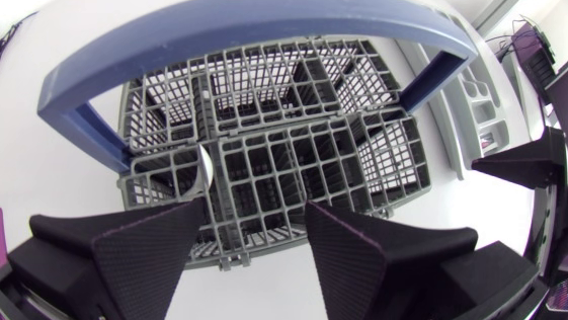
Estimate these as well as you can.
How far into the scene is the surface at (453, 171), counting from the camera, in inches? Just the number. 12.3
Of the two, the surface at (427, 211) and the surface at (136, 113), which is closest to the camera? surface at (136, 113)
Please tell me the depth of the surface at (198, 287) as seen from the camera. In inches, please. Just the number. 8.4
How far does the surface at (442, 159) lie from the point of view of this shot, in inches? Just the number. 12.4
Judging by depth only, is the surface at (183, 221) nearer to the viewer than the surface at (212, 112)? Yes.
